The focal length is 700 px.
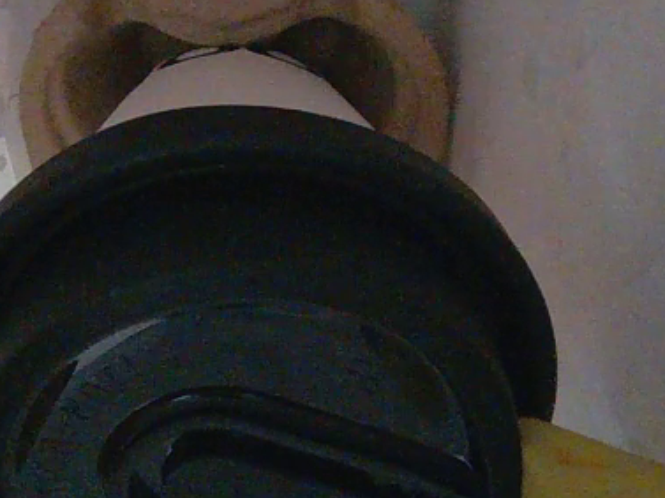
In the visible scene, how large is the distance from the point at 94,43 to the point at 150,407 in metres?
0.149

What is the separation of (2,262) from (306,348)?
0.040 meters

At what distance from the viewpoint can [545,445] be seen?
0.287 feet

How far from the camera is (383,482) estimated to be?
0.087 meters

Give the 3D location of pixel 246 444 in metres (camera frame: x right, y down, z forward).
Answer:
(-0.010, 0.023, 0.083)

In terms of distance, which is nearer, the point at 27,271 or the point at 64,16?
the point at 27,271

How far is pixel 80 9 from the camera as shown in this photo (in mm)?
189

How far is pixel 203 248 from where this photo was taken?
0.075 metres

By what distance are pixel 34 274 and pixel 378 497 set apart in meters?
0.051

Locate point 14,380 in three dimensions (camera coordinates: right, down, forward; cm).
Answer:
(-3.5, 1.5, 7.5)

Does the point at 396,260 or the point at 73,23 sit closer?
the point at 396,260

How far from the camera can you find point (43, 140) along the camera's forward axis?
20.9 cm

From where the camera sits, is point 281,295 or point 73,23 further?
point 73,23

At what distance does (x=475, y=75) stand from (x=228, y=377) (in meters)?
0.148

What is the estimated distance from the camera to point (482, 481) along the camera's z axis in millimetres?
88

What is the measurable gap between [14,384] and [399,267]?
1.78 inches

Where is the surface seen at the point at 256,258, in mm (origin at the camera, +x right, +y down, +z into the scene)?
(-8, 1, 74)

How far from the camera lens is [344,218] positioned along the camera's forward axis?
0.273 feet

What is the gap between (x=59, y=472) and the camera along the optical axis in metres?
0.081

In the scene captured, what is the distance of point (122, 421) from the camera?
0.079m
